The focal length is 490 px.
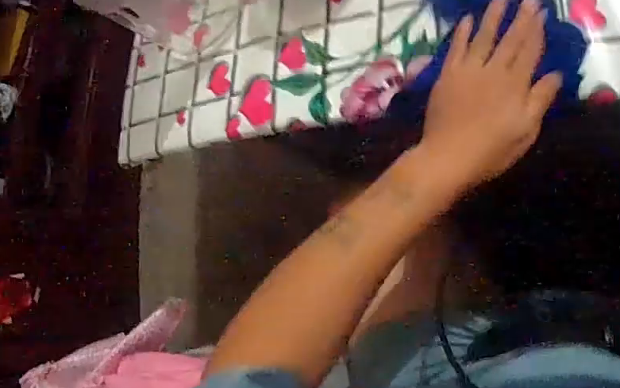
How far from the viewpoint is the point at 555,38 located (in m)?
0.376

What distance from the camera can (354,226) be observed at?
35.3 cm

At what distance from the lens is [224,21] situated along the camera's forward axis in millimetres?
575

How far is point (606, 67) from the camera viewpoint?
356 millimetres

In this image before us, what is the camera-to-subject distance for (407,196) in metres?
0.356

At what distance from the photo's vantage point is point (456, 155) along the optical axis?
0.365 metres
